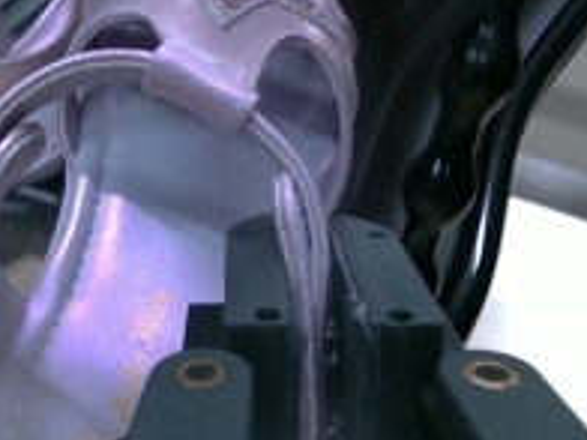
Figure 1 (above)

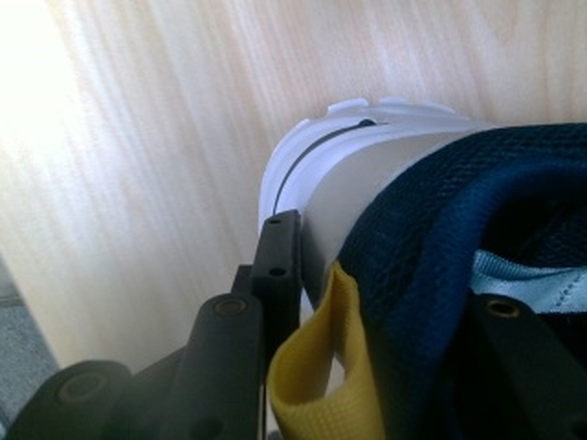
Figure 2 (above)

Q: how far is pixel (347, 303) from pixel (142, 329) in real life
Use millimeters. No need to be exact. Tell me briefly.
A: I get 147 mm.
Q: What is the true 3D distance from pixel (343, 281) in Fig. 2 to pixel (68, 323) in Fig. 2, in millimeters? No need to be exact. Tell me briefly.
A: Straight line: 168 mm.
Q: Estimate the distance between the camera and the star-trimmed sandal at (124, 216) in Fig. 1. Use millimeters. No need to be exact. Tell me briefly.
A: Roughly 140 mm from the viewpoint.
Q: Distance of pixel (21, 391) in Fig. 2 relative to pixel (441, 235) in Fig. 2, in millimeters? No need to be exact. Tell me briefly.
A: Around 1234 mm, point to point.
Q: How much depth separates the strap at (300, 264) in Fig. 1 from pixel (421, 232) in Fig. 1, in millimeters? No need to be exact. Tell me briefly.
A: 60 mm.
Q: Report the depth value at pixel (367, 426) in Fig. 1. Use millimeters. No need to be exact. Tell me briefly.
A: Depth: 80 mm.
